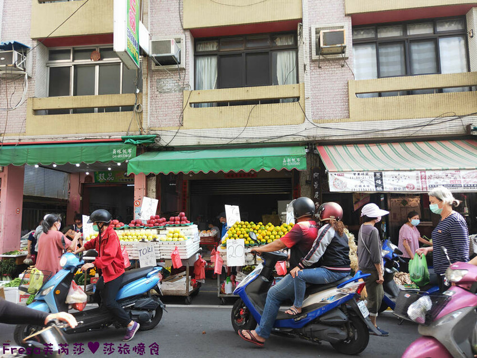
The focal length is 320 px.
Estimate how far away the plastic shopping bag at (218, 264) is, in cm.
497.7
